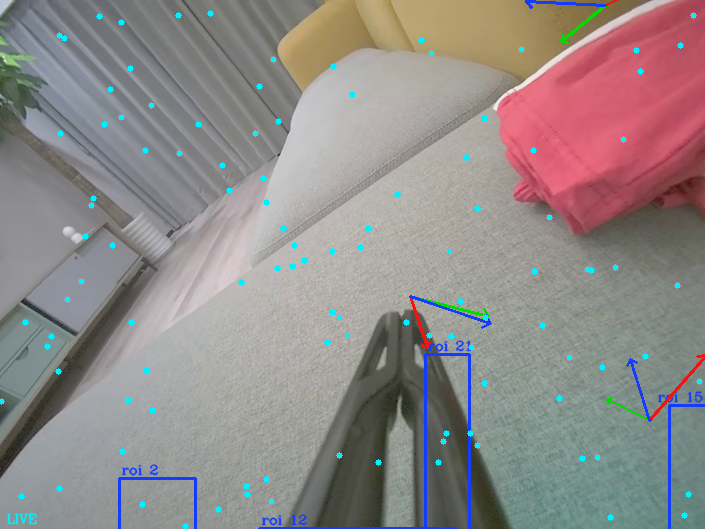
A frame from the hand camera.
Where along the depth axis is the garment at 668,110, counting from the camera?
12.3 cm.
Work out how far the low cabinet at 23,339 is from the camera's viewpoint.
198.7 cm.
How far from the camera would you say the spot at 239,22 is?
320.9 cm.
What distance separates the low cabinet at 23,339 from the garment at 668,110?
263.7 cm.
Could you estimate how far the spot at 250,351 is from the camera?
28.0 cm.
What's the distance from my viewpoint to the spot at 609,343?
12.9 cm.
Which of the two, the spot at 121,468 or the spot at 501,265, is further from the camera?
The spot at 121,468.
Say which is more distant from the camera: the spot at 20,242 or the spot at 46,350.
The spot at 20,242.
